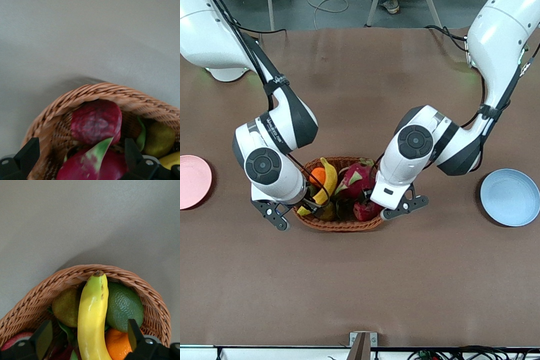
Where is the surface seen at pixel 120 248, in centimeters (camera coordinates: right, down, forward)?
(5.5, -3.8, 26.0)

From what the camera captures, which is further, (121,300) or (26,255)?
(26,255)

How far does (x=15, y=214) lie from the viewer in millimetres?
256

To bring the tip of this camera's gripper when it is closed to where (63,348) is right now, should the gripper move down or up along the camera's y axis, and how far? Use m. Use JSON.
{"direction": "down", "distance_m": 0.082}

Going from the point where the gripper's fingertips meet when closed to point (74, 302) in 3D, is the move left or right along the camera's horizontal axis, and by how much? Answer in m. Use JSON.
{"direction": "left", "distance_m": 0.025}

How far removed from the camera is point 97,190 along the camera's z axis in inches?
9.48

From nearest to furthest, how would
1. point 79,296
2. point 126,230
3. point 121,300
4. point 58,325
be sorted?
point 121,300 → point 79,296 → point 126,230 → point 58,325

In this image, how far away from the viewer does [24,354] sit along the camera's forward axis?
0.10 m

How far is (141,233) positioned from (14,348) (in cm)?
24.0

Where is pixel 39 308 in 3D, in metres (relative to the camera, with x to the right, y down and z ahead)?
(-0.086, 0.066, 0.255)

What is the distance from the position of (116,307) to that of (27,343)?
130mm

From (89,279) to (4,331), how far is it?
0.510ft

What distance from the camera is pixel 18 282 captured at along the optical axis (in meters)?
0.28

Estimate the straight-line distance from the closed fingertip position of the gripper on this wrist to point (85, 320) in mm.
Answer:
33

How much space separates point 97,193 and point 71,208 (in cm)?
5.0

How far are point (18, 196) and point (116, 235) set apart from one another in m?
0.18

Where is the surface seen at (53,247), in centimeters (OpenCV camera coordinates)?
(-6.6, -4.1, 26.5)

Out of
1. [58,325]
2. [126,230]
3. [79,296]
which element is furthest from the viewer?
[58,325]

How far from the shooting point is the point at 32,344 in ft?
0.38

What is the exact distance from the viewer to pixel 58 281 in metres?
0.21

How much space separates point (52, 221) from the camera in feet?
0.84

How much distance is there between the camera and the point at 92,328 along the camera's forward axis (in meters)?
0.20

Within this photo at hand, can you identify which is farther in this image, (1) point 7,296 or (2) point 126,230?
(1) point 7,296

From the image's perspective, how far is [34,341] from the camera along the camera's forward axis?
0.12 m

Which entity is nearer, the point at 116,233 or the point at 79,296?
the point at 79,296

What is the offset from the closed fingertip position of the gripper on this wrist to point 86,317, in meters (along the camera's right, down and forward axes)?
(-0.004, 0.002, 0.030)

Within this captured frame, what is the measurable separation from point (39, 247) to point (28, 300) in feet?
0.32
